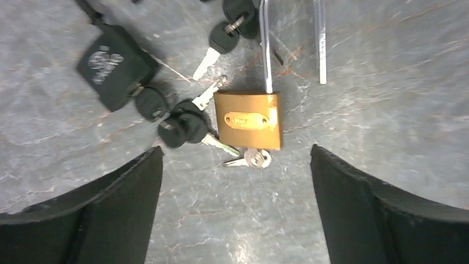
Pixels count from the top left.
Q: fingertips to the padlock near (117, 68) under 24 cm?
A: yep
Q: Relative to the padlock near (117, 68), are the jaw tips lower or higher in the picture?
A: lower
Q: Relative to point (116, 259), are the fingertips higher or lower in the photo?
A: higher
